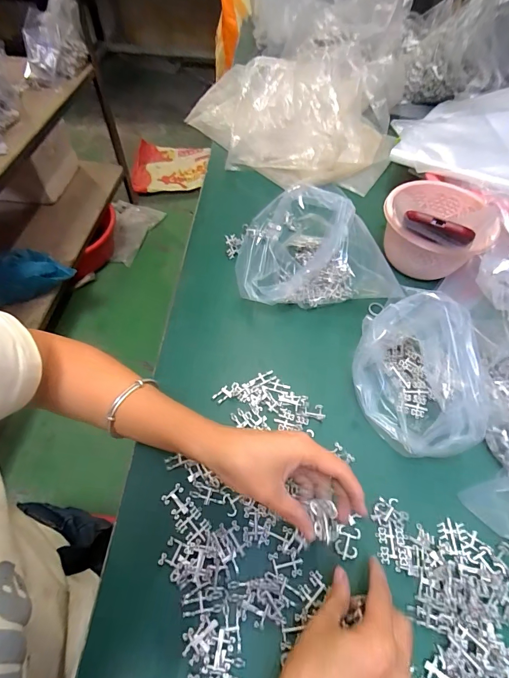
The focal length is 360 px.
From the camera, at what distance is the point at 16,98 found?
1033 millimetres

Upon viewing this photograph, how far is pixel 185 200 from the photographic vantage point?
1746 mm

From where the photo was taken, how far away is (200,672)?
29.0cm

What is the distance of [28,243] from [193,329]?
1.154 m

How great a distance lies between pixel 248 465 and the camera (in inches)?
11.27

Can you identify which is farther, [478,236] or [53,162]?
[53,162]

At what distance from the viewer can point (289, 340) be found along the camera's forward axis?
49.2 cm

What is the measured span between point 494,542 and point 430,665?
122 millimetres

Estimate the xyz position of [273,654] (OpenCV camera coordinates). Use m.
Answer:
(0.014, 0.256, 0.300)

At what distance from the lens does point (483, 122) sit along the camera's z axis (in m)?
0.584

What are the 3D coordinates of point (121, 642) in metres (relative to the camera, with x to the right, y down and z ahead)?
(-0.112, 0.252, 0.305)

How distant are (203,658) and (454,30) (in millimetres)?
1059

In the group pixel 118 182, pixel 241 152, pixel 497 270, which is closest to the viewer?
pixel 497 270

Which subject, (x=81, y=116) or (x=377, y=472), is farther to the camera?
(x=81, y=116)

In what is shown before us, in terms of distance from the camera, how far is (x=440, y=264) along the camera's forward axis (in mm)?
493

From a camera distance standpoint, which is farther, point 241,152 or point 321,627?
point 241,152

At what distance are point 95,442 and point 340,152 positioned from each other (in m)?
1.091

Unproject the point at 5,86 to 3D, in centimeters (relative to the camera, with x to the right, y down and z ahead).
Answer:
(-73.4, -74.2, 103.6)

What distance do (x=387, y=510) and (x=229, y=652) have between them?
0.183 metres

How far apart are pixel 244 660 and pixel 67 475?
3.365 feet

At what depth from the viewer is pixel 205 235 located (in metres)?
0.663

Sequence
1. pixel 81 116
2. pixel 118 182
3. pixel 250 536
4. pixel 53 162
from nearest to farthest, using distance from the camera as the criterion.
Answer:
pixel 250 536 < pixel 53 162 < pixel 118 182 < pixel 81 116

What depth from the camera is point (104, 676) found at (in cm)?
29.4
